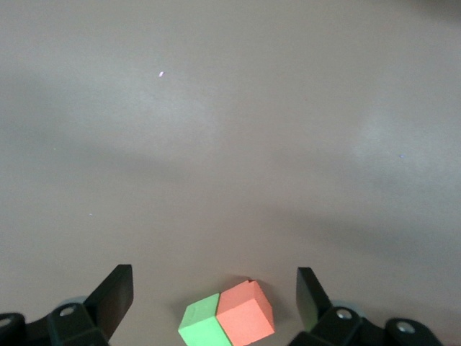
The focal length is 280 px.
- vertical fingertip jog to the green cube seen at (204,325) in wrist frame: 0.167m down
- the green cube seen at (204,325) left/right of gripper: Left
